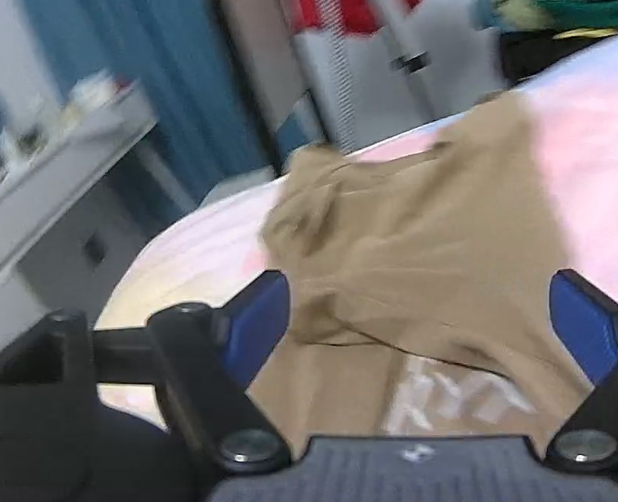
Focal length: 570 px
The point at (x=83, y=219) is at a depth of 1980 mm.
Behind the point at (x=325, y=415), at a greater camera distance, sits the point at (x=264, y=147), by 770 mm.
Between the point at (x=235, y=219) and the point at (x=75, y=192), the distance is 1037 mm.
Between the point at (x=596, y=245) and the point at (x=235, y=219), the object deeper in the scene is the point at (x=235, y=219).
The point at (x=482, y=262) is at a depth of 392 mm.
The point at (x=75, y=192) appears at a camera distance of 1522 mm.
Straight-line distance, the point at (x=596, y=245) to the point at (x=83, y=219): 1912 mm.
